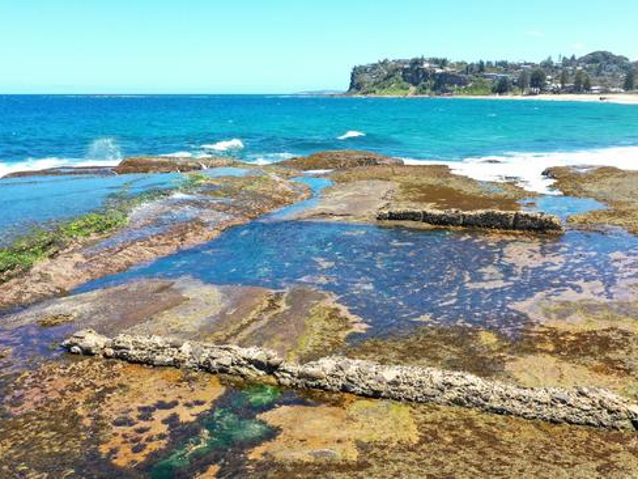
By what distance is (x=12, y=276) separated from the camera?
19.6 meters

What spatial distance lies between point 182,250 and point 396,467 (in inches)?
677

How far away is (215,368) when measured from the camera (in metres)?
12.7

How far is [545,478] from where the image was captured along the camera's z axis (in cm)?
849

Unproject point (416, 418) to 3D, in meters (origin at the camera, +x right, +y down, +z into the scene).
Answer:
(1.97, 3.61, 10.52)

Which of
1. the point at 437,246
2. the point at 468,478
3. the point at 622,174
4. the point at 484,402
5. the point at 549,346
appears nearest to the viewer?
the point at 468,478

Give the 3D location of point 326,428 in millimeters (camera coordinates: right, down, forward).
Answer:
(145, 3704, 10242)

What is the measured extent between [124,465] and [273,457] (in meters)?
2.67

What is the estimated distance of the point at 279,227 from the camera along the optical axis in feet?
91.1

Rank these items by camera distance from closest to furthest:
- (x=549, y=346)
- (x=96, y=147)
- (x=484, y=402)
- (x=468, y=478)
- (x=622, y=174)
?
(x=468, y=478)
(x=484, y=402)
(x=549, y=346)
(x=622, y=174)
(x=96, y=147)

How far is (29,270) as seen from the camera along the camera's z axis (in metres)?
20.1

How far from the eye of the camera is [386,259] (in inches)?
853

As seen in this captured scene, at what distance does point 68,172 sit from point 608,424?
45.7 metres

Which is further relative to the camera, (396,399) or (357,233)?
(357,233)

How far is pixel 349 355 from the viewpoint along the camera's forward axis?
44.6ft

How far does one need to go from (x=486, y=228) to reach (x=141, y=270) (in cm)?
1623

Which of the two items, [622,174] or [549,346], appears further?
[622,174]

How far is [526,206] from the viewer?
1205 inches

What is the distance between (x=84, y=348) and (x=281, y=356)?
205 inches

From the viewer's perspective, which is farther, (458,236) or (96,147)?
(96,147)

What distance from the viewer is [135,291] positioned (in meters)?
18.7

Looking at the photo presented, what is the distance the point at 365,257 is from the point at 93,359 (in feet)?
38.4

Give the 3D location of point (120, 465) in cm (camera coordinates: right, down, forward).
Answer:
(-354, 403, 943)
